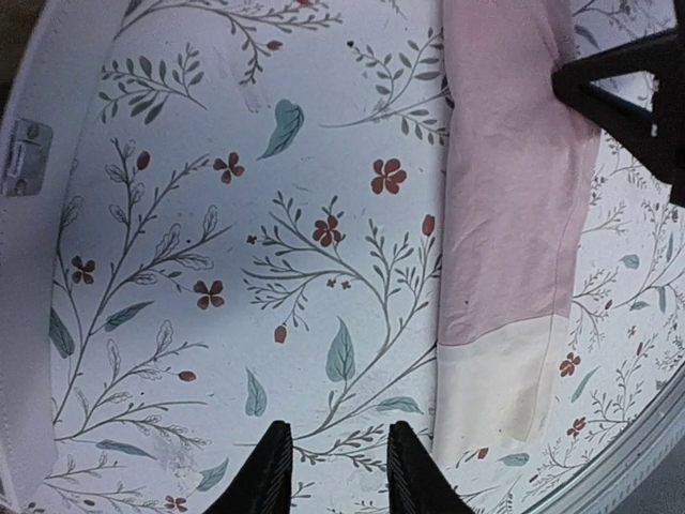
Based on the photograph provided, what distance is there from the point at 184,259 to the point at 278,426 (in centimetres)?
8.9

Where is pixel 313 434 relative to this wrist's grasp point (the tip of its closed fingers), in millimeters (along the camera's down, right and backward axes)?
(40, -14, -75)

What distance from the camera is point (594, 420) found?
21.1cm

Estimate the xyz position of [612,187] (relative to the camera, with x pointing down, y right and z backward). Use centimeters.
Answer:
(-4.0, 17.2, -18.3)

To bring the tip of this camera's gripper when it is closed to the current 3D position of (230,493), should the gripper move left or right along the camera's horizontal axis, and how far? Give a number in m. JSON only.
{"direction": "left", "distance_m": 0.022}

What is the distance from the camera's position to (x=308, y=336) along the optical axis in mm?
161

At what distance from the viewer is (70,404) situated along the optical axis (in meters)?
0.144

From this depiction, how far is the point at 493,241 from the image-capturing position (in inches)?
6.42

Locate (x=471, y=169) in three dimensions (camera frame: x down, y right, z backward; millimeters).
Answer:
(-37, 60, -156)

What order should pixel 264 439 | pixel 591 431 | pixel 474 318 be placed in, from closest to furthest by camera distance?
pixel 264 439
pixel 474 318
pixel 591 431

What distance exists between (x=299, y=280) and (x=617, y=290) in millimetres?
208

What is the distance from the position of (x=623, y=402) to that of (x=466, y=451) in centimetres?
15.7

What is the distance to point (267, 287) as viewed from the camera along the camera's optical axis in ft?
0.507

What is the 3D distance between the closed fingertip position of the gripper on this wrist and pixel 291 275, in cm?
7.8

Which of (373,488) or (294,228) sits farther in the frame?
(373,488)

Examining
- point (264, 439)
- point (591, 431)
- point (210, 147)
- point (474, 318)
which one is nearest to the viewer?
point (264, 439)

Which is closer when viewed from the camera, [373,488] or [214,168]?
[214,168]

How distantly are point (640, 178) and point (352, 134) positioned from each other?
0.204 m

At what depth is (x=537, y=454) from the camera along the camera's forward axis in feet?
0.667

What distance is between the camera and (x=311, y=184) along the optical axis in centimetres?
15.2

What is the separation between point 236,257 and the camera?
0.150 metres

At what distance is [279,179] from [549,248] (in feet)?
0.461

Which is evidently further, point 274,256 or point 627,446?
point 627,446

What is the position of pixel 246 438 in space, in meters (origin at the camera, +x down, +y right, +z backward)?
(0.094, -0.046, -0.163)

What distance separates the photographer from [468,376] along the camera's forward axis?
17.7 centimetres

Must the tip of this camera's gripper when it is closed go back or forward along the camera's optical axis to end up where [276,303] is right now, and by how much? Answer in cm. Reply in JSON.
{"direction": "forward", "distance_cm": 6.3}

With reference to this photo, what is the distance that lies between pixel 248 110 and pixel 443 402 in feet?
0.564
